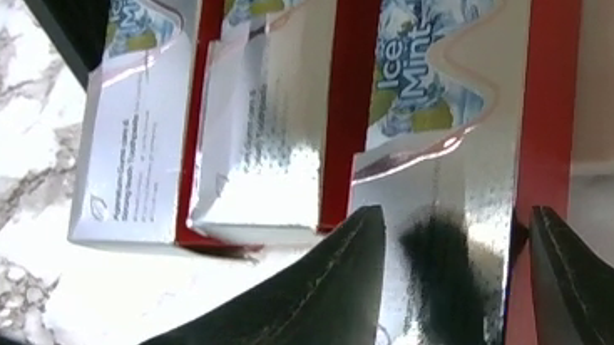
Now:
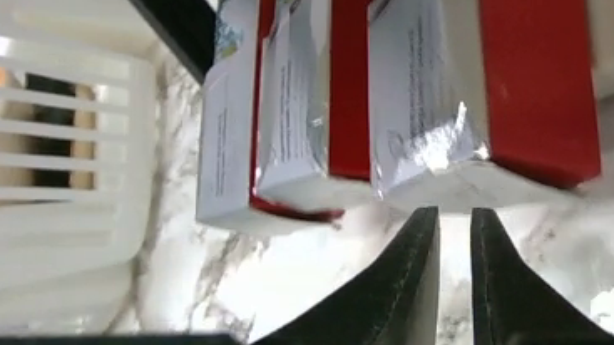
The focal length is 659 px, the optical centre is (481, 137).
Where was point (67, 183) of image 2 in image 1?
out of view
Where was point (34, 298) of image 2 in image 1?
out of view
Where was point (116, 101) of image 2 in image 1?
out of view
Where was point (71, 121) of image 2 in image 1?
out of view
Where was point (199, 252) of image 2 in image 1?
out of view
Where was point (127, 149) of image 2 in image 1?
out of view
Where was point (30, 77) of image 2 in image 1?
out of view
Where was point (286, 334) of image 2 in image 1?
on the gripper
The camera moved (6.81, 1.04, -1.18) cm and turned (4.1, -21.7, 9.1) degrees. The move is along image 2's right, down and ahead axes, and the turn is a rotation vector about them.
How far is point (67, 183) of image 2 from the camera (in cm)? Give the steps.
Same point in image 1: out of view, so can't triangulate
Depth ~ 45.8 cm
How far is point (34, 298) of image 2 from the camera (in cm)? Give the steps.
Same point in image 1: out of view, so can't triangulate
Depth ~ 45.8 cm
